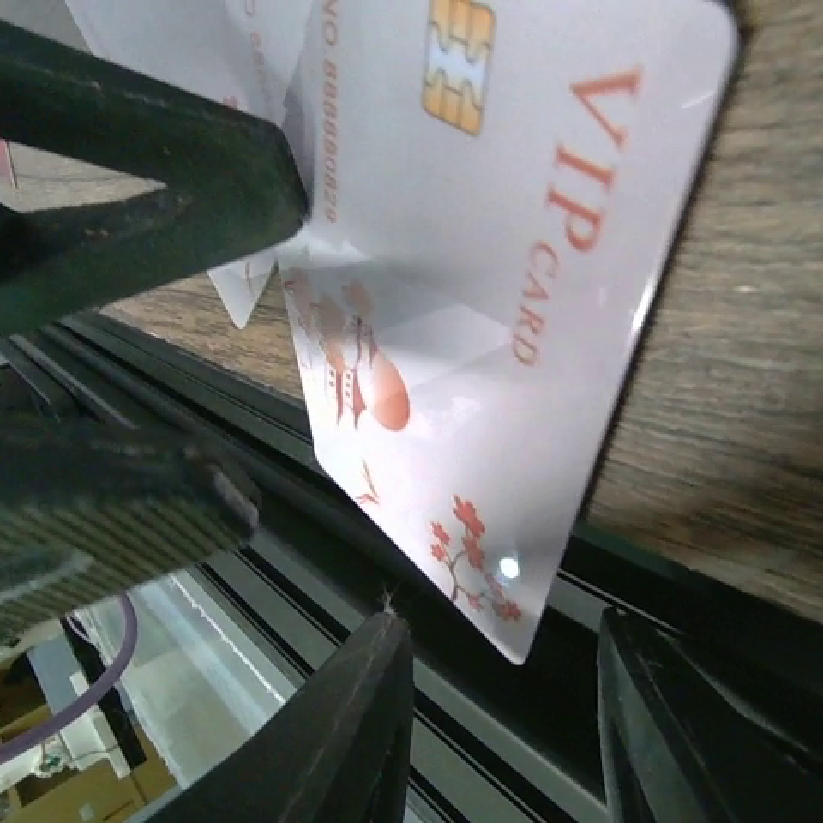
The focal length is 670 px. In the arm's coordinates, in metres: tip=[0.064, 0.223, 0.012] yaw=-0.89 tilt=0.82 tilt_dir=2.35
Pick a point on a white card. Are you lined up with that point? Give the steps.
White card: at (503, 153)
Spot straight below the gripper: (519, 642)
Gap right in the picture: about -0.003 m
Gap up in the picture: about 0.066 m
Picture right, in the arm's axes = (cos(yaw), sin(yaw)) = (cos(-0.89), sin(-0.89)) = (0.629, -0.777)
Picture up, in the arm's axes = (-sin(yaw), cos(yaw)) = (0.777, 0.629)
Move = gap right * picture right + gap up * picture up = -0.003 * (0.629, -0.777) + 0.066 * (0.777, 0.629) = (0.049, 0.044) m
Target = tip + move = (0.064, 0.223) + (0.049, 0.044) = (0.113, 0.267) m
Length of the move = sqrt(0.049^2 + 0.044^2) = 0.066 m
Lined up (within 0.02 m)? 0.066 >= 0.02, so no
